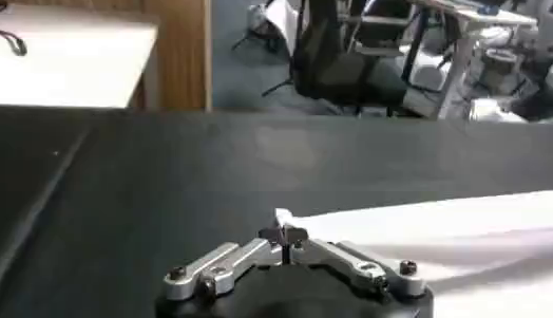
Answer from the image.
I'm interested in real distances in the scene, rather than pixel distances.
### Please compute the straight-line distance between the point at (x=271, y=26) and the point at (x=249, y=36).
0.27 meters

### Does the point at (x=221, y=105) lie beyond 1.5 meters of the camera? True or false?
true

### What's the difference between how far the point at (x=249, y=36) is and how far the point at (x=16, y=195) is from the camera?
3.29 meters

